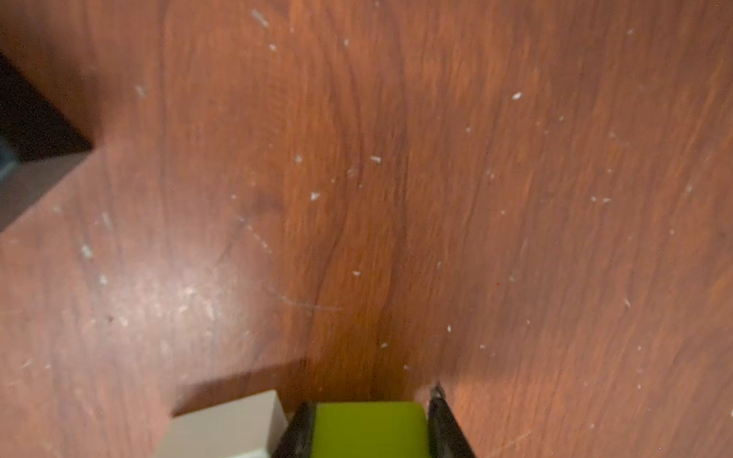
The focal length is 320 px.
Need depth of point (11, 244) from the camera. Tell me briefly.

Somewhere near 3.0 inches.

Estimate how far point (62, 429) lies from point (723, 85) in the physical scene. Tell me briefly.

They're about 7.8 inches apart.

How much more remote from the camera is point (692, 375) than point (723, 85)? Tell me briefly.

Roughly 1.2 inches.

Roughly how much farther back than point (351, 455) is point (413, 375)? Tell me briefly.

0.9 inches behind.

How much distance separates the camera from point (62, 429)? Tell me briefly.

3.6 inches from the camera.

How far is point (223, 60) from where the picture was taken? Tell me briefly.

It's roughly 2.8 inches from the lens.

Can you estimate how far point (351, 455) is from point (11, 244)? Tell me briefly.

Looks like 3.5 inches.

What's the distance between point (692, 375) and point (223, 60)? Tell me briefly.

roughly 7.0 inches

